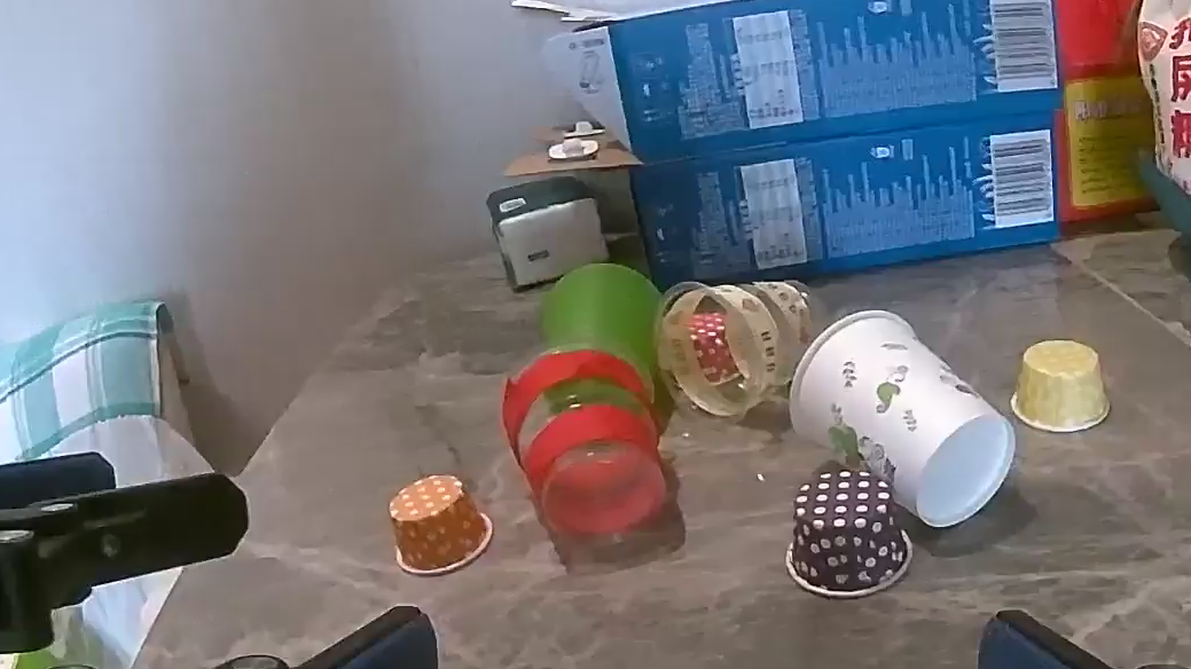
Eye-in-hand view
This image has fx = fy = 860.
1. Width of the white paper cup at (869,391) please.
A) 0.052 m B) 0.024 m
A)
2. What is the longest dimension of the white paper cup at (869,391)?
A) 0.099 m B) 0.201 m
A)
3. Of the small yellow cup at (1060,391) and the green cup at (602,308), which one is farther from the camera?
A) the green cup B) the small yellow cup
A)
